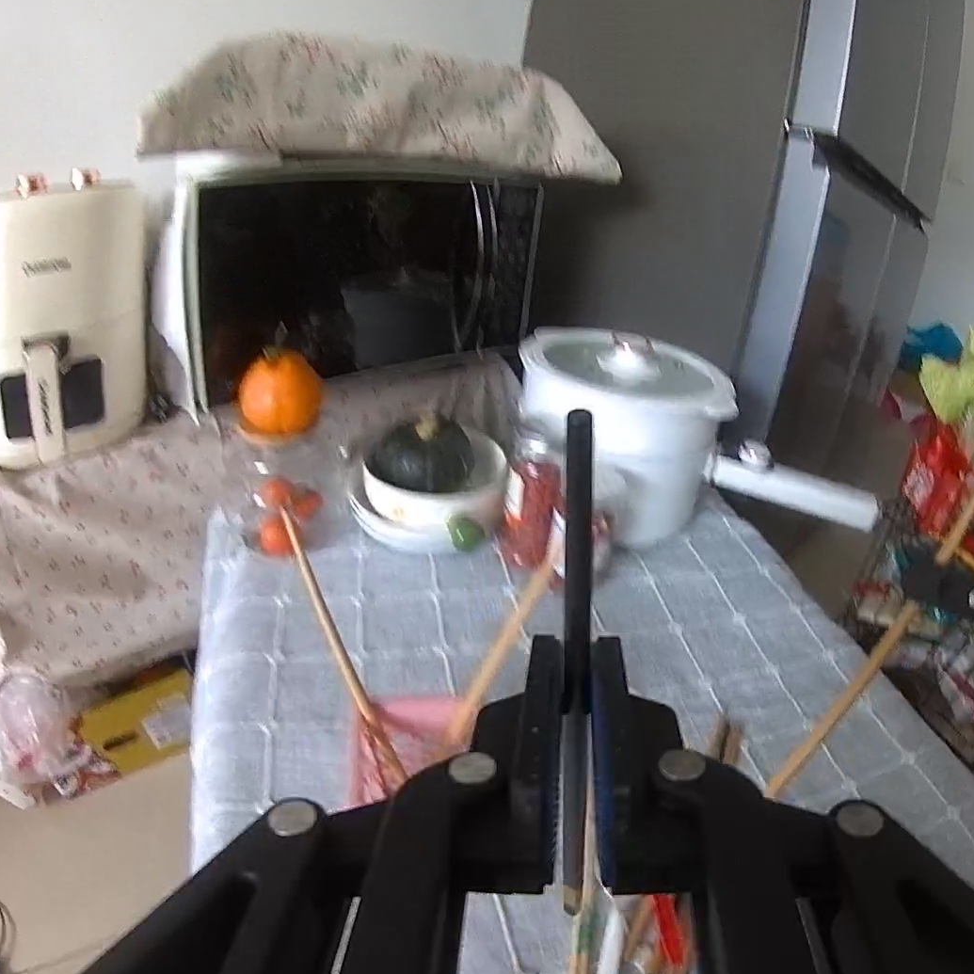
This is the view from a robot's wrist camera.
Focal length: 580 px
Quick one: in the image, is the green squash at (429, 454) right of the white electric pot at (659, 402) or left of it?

left

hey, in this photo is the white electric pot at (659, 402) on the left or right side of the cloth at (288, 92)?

right

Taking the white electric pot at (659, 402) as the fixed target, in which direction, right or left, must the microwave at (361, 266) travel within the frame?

right

